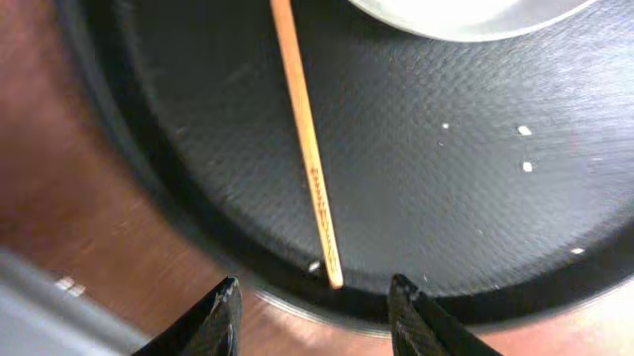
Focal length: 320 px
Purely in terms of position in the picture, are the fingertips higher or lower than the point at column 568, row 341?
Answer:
higher
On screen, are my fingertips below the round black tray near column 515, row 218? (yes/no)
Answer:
yes
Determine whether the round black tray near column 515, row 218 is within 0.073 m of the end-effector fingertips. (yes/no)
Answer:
no
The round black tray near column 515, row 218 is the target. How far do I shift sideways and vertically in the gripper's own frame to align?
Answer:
0.119 m right / 0.033 m down
